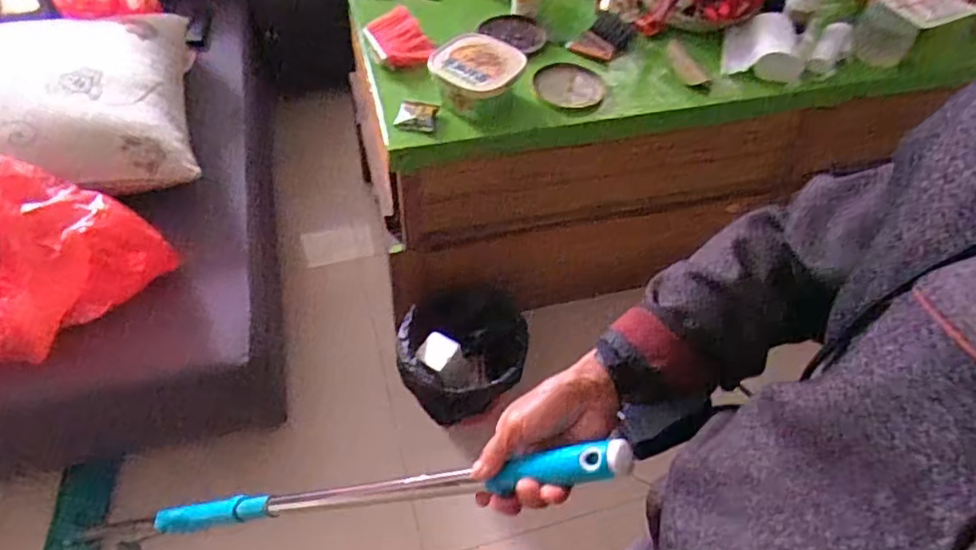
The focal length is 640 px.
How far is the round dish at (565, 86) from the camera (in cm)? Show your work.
Opposite edges: (533, 86), (605, 86)
True size across the line of sight ≈ 14.1 cm
Size in the image = 605 - 533 = 72 px
Depth = focal length * true size / size in the image = 640 * 14.1 / 72 = 125.3 cm
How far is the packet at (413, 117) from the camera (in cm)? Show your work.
Opposite edges: (393, 120), (436, 126)
True size across the line of sight ≈ 7.7 cm
Size in the image = sqrt((436 - 393)^2 + (126 - 120)^2) = 43 px
Depth = focal length * true size / size in the image = 640 * 7.7 / 43 = 114.6 cm
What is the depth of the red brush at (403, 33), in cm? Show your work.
Opposite edges: (382, 14), (415, 67)
True size across the line of sight ≈ 12.2 cm
Size in the image = sqrt((415 - 382)^2 + (67 - 14)^2) = 62 px
Depth = focal length * true size / size in the image = 640 * 12.2 / 62 = 125.9 cm
